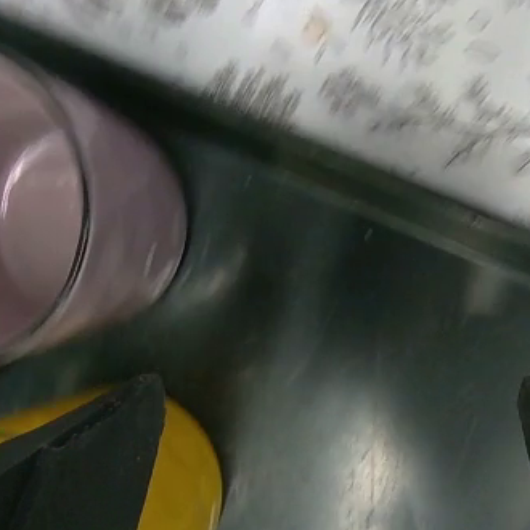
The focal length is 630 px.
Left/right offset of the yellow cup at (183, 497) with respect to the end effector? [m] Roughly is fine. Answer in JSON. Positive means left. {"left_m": 0.05}
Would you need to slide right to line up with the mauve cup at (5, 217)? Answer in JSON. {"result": false}
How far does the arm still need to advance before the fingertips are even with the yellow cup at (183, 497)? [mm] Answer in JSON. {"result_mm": 7}
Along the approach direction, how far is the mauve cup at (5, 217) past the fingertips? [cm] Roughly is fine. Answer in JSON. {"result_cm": 11}
